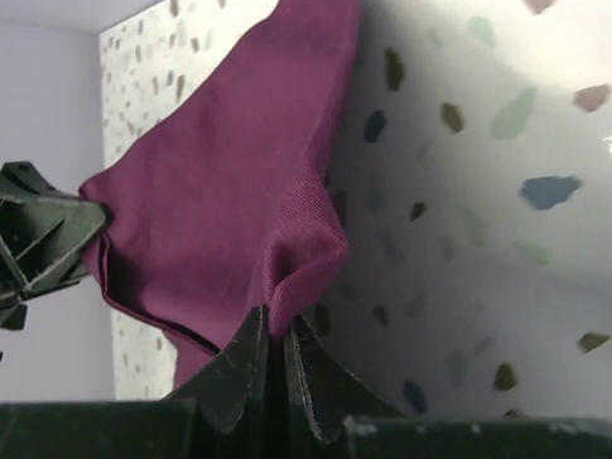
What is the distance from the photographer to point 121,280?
0.978 feet

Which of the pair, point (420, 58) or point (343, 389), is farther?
point (420, 58)

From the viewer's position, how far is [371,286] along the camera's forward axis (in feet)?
0.78

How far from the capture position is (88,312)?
743 mm

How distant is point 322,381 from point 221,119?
220 millimetres

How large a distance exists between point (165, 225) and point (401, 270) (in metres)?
0.14

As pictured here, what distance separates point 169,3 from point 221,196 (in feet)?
0.78

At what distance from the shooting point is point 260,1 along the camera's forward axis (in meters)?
0.30

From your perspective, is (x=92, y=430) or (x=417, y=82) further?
(x=417, y=82)

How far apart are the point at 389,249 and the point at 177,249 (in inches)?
4.86

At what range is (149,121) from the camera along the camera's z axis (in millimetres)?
485

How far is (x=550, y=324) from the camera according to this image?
0.17 m

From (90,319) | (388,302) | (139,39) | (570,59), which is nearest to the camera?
(570,59)

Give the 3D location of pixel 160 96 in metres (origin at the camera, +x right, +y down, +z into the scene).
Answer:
(-0.133, -0.121, 0.452)

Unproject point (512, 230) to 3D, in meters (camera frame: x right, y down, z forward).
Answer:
(0.072, 0.000, 0.175)

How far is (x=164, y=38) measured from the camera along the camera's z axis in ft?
1.43

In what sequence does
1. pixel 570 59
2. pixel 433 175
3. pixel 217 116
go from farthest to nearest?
pixel 217 116 > pixel 433 175 > pixel 570 59

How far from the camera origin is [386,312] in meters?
0.23

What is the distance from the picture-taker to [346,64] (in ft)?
0.66

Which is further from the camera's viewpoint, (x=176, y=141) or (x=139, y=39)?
(x=139, y=39)

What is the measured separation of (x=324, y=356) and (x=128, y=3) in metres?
0.46

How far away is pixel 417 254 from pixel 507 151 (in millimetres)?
57

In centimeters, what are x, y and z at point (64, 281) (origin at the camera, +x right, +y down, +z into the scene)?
(-17.0, 3.7, 34.0)
